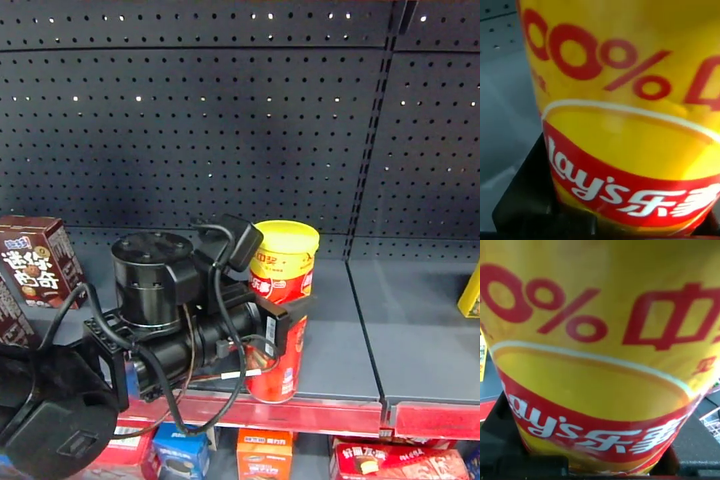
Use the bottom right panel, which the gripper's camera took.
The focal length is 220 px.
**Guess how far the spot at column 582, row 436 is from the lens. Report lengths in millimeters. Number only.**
61

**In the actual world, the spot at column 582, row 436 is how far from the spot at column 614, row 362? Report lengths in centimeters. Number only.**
3

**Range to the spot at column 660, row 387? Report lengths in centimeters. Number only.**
5

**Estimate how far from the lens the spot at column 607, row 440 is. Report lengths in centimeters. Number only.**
6

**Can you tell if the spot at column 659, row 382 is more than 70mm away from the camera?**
no

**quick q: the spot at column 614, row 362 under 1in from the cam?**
no

